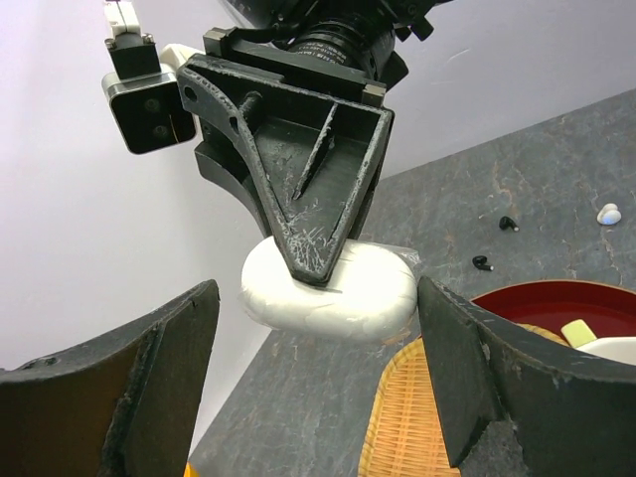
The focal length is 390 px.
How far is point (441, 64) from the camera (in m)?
0.732
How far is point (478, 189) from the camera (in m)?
0.655
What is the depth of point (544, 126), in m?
0.661
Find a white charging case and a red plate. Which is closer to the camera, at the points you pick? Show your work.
White charging case: pixel (368, 303), depth ~ 13.5 cm
Red plate: pixel (551, 303), depth ~ 39.6 cm
Depths: 13.5 < 39.6
Closer to the camera: white charging case
